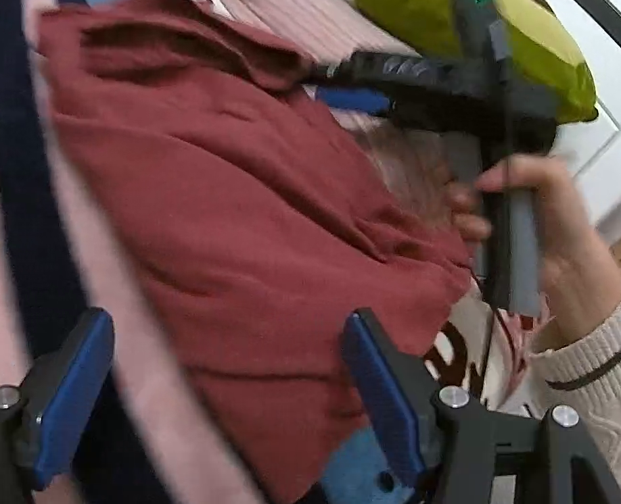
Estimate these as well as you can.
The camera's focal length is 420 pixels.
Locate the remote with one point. Can't see any remote
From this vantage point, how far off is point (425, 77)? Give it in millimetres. 203mm
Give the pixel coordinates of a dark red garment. (245, 209)
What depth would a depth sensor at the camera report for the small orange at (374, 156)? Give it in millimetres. Not found
